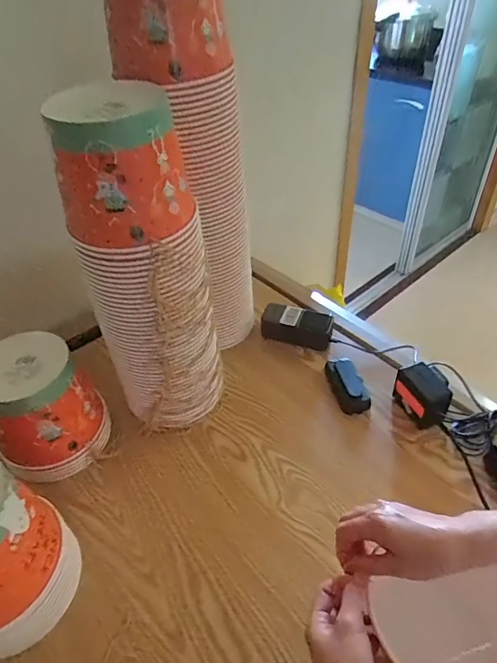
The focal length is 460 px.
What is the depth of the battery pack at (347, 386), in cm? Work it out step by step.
Opposite edges: (335, 359), (360, 414)
Physical size ≈ 10.3 cm
Size in the image = √((360 − 335)² + (414 − 359)²) = 60 px
Depth = focal length × physical size ÷ size in the image = 460 × 10.3 ÷ 60 = 79.0 cm
